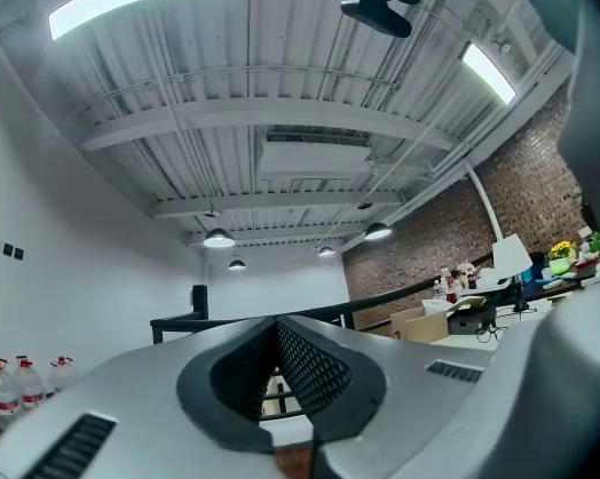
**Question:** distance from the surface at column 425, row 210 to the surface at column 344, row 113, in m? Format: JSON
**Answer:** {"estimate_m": 3.01}

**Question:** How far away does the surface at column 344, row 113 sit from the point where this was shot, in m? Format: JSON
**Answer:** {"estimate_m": 1.61}

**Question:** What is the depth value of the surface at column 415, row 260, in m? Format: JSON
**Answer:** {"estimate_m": 3.82}

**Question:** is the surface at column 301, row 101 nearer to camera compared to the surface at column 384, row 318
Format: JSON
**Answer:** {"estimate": true}

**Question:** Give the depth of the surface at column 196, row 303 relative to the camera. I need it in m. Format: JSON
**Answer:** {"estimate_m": 1.91}

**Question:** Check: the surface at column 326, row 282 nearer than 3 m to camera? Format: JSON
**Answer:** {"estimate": false}

